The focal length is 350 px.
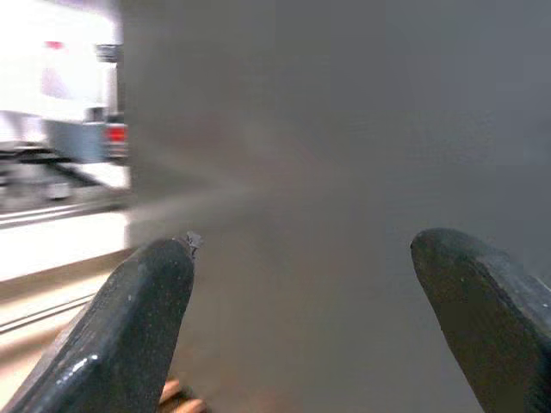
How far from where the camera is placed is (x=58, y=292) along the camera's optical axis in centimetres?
40.0

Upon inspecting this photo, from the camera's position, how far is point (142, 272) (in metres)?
0.070

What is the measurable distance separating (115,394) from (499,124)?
0.179m

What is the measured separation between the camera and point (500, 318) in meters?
0.063

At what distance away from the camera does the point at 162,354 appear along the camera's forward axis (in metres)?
0.074

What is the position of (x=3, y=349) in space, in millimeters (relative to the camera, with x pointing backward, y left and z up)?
(-375, 297, -155)

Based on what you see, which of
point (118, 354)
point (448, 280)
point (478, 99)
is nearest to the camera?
point (118, 354)

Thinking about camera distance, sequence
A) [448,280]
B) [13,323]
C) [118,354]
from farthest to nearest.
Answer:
[13,323]
[448,280]
[118,354]

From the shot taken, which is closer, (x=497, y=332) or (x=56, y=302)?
(x=497, y=332)

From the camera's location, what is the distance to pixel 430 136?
18.1 centimetres

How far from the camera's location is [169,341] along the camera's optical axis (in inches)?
3.09

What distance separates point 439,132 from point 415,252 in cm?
10.4

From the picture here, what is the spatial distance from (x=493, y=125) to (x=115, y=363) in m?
0.176

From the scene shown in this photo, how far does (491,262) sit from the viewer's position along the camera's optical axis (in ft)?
0.229

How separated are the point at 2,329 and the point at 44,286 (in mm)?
55

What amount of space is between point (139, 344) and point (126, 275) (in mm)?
13

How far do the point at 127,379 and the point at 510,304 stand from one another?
2.69 inches

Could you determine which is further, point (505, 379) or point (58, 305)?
point (58, 305)

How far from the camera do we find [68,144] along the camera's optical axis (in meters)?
0.863

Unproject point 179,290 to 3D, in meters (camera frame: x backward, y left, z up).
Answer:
(-0.084, 0.024, -0.020)

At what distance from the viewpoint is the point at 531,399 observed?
59 mm

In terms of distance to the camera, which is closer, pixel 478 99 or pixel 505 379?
pixel 505 379

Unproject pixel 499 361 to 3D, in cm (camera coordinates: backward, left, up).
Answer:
(-6.5, -4.1, -2.9)
